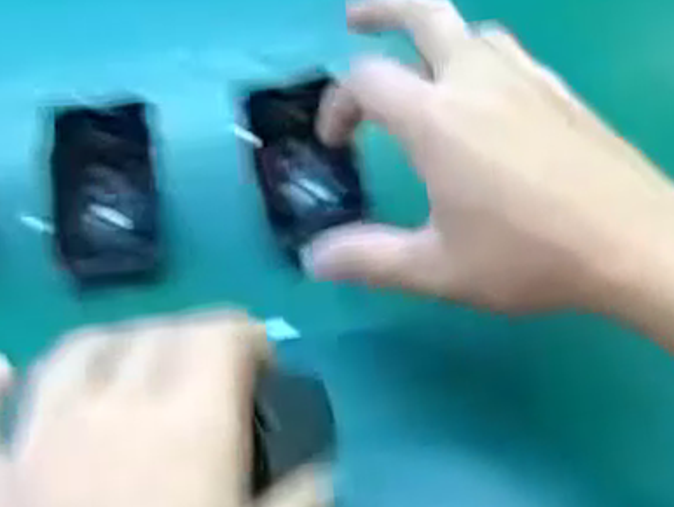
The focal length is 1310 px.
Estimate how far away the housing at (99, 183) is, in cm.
51.9
